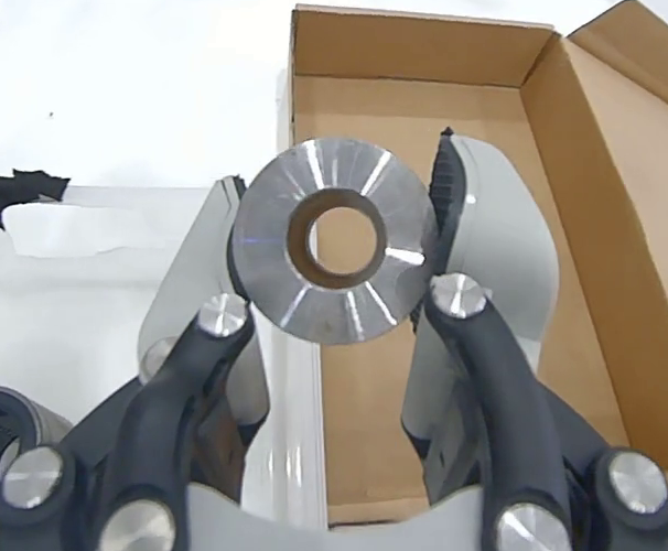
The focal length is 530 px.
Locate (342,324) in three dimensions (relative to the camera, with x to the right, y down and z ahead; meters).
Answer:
(0.001, 0.010, 0.111)

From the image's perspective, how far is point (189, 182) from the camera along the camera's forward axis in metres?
0.367

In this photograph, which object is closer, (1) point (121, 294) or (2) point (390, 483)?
(2) point (390, 483)

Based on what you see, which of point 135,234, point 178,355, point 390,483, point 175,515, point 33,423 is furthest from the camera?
point 390,483

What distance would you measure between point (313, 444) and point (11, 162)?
0.948 ft

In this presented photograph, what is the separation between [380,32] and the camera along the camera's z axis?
37.6 cm

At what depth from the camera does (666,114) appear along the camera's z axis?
1.434 ft

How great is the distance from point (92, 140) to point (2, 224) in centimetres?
12.9

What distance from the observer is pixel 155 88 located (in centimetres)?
39.4

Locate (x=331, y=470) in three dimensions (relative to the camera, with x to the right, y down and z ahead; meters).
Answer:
(-0.003, 0.105, 0.308)

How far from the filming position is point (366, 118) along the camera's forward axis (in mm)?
402

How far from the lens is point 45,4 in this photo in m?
0.411

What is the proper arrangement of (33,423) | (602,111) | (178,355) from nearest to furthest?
(178,355) < (33,423) < (602,111)

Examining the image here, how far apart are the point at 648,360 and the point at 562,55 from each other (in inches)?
9.11

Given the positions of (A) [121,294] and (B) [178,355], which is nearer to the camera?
(B) [178,355]

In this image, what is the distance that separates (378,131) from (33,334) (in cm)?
26.5

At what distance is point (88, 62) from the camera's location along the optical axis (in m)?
0.396

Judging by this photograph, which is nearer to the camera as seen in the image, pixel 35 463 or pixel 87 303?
pixel 35 463

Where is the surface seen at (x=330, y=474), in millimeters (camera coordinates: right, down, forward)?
(-3, 107, 307)

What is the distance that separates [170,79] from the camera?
399 millimetres

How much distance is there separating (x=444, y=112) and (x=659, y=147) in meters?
0.174

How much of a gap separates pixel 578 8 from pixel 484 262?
53.5cm

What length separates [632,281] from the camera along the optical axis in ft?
1.066
